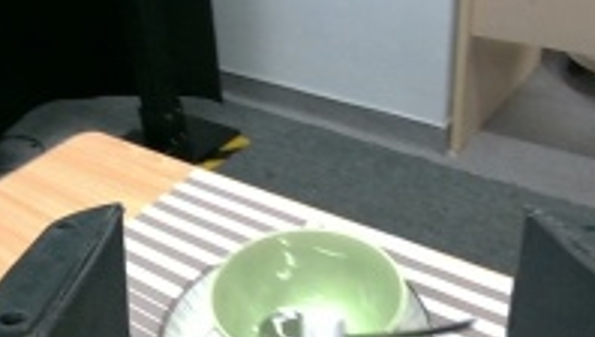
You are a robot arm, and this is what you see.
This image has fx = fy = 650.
[request] In three-dimensional space, how far apart are the point at column 148, row 91 and the point at column 488, row 308 in metres? Leave out the unit.
[reply] 1.40
[request] Where along the depth axis is the point at column 488, row 308, counting from the camera in metres? Leave out the unit.
[reply] 0.48
[request] which one is more distant the point at column 518, row 188 or the point at column 160, row 317
[reply] point at column 518, row 188
[request] Which one is less deep in the scene, the point at column 470, row 185 or the point at column 566, row 236?
[reply] point at column 566, row 236
[request] If I'm looking through this camera, how far away is the point at column 148, row 91 in metres? Leave out the unit.
[reply] 1.74
